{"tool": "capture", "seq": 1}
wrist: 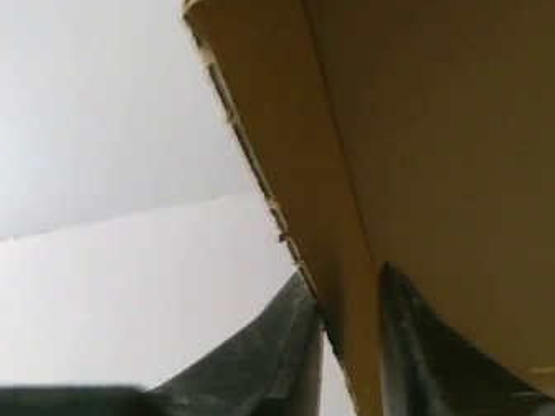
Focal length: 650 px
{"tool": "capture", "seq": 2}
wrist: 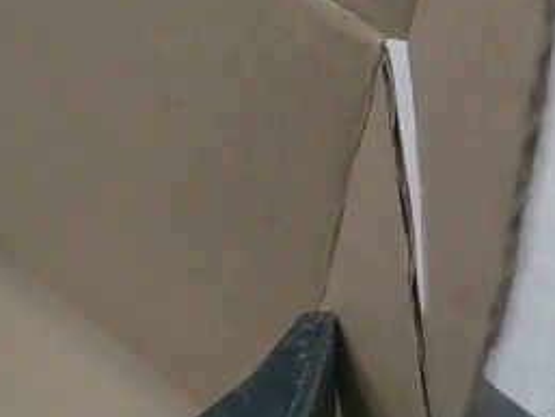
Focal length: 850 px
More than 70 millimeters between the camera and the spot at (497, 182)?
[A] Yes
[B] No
A
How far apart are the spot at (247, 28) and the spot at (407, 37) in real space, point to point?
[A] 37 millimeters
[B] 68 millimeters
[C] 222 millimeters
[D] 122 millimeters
A
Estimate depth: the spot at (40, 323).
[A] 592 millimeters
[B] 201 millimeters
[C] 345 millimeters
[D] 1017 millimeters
C
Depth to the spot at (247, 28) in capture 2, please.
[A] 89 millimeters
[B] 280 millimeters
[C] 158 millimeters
C
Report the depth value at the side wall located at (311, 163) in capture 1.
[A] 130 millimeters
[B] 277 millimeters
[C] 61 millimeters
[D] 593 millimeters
A
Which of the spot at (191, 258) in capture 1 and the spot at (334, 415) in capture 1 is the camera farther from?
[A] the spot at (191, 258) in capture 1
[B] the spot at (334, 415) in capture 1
A
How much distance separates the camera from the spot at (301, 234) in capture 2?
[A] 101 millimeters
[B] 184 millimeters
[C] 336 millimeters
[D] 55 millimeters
B
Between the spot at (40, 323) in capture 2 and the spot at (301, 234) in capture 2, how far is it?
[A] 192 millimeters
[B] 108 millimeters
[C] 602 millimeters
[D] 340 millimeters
A
